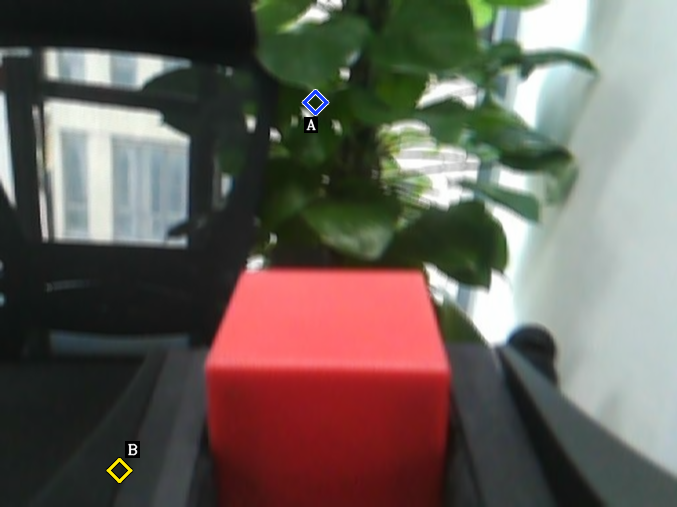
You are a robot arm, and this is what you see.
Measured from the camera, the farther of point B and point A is point A.
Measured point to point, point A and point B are 106.0 centimetres apart.
